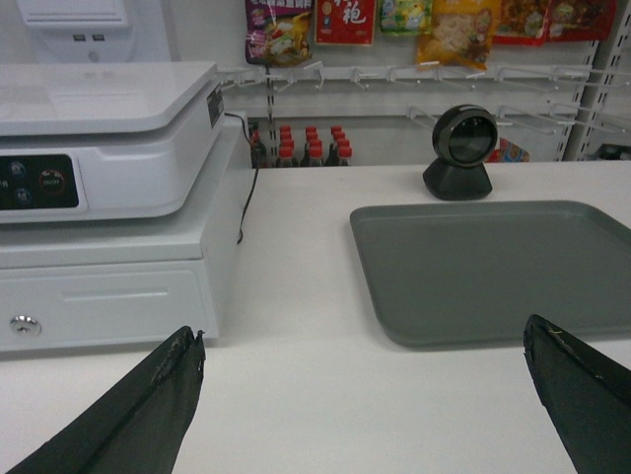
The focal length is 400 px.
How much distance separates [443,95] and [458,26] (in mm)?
182

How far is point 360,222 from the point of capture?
0.541 metres

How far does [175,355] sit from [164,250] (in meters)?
0.222

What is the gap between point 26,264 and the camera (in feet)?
0.938

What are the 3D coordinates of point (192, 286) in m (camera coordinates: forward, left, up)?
(0.309, 0.101, -0.034)

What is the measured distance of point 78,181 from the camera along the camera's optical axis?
264 mm

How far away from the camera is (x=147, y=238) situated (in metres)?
0.293

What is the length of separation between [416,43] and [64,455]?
1.181 m

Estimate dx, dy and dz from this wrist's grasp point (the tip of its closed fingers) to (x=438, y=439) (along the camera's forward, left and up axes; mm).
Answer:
(174, -72, -115)

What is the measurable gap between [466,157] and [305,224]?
26.8cm

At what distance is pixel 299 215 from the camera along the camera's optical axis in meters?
0.578

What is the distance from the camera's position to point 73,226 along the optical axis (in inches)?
11.94

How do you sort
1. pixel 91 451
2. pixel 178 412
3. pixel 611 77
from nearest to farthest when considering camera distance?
pixel 91 451 → pixel 178 412 → pixel 611 77

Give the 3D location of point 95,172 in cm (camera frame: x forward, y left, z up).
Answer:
(26.5, 15.2, 4.8)

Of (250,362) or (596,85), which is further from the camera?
(596,85)

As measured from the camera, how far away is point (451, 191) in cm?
60.7

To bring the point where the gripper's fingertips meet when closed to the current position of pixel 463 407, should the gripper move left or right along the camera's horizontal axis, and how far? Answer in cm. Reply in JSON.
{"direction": "right", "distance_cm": 9.8}

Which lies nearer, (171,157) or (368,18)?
(171,157)

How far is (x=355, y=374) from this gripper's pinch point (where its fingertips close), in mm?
240

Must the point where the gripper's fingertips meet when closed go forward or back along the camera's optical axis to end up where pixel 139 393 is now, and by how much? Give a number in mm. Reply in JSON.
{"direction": "back", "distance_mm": 27}

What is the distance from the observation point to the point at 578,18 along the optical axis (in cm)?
100.4

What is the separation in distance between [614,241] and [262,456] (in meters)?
0.498

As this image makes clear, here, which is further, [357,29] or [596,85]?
[596,85]

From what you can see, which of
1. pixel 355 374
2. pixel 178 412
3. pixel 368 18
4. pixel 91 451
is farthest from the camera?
pixel 368 18

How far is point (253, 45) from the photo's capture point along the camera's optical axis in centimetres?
101.3

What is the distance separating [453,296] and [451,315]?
30mm

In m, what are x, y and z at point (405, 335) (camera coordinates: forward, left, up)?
(0.346, -0.073, -0.080)
